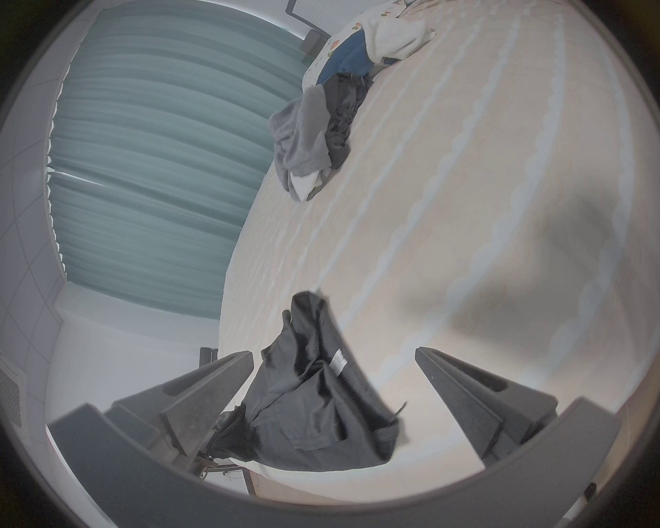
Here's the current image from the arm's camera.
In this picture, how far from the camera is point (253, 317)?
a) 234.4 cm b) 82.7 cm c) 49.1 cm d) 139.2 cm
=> c)
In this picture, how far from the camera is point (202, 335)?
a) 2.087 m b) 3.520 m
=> a)
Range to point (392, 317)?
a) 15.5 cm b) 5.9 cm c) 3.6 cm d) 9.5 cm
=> a)
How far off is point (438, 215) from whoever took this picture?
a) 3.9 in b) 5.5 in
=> b)
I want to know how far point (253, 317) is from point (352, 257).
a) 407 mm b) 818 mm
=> a)
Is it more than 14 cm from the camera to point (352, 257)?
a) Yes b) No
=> a)
